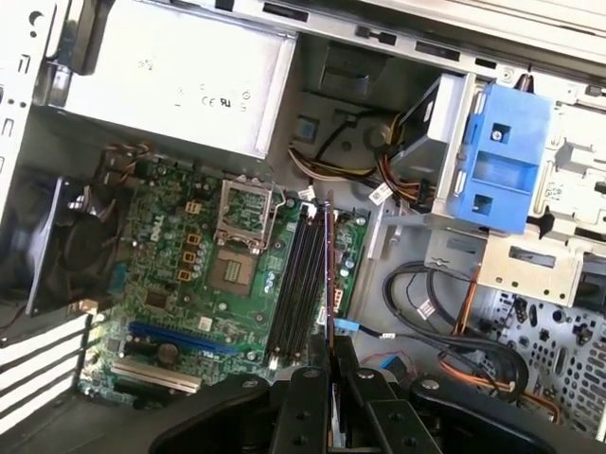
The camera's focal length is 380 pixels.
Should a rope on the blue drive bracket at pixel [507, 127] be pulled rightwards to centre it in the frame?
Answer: no
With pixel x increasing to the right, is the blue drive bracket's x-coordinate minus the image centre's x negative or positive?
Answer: positive
